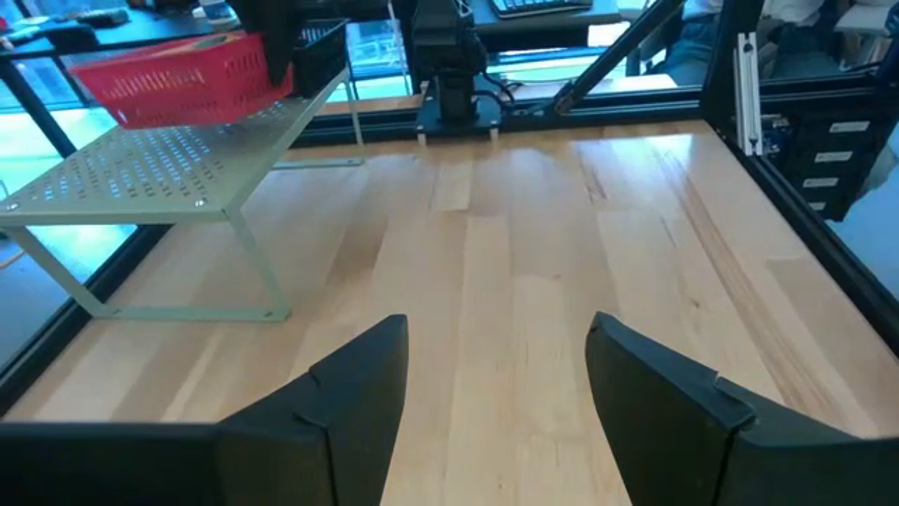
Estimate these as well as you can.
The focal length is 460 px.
Input: If you guide a person sharing the camera's view toward the red basket at 191,82 by clock directions, with 12 straight ahead, is it closer to 9 o'clock or 3 o'clock?
Output: 9 o'clock
Input: Facing the lens head-on, would the red basket at 191,82 be off to your left or right?
Output: Right
